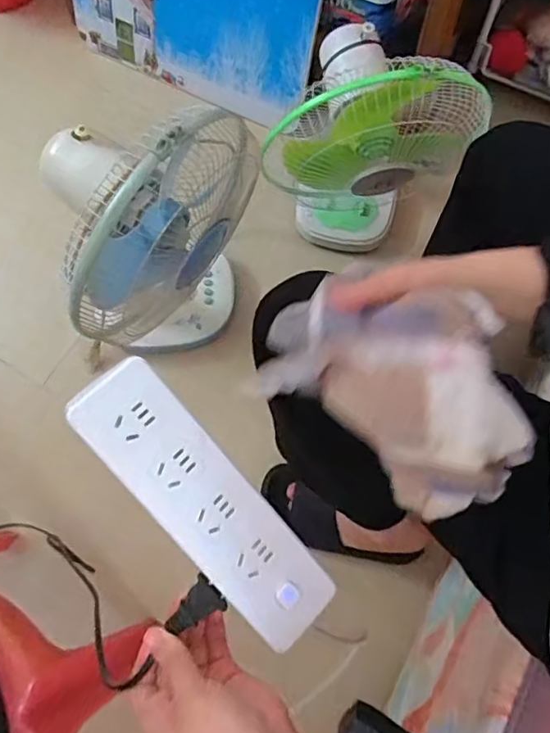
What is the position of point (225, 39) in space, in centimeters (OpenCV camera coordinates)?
(-9.9, -64.2, 102.4)

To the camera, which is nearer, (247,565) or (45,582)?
(247,565)

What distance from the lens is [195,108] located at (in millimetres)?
1167

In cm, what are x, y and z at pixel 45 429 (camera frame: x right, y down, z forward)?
(-38.3, 10.0, 96.7)

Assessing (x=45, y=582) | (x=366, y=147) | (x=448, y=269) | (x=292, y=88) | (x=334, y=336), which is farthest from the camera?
(x=292, y=88)

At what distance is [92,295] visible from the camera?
26.35 inches

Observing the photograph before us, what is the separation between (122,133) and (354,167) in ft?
2.134

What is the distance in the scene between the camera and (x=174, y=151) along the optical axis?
547 millimetres

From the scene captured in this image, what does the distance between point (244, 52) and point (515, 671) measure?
104.5 centimetres

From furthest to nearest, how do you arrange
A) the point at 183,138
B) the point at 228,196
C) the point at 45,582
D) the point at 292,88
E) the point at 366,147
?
the point at 292,88 > the point at 45,582 > the point at 366,147 > the point at 228,196 > the point at 183,138

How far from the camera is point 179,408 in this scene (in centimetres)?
38.4

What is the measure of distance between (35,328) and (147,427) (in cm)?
71.8

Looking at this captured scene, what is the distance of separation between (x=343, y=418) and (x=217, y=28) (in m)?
0.956

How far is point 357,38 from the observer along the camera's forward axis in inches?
29.31

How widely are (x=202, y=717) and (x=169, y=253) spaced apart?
1.597 feet

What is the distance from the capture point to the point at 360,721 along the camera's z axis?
0.348 meters

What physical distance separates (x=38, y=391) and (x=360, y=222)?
63.7 centimetres

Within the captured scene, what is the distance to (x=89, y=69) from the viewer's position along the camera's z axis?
46.40 inches

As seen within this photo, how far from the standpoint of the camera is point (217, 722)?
1.196 feet

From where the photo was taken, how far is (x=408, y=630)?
0.893 metres

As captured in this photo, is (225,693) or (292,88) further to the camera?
(292,88)

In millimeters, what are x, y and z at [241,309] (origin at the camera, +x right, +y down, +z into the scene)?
(-62, -108, 1023)
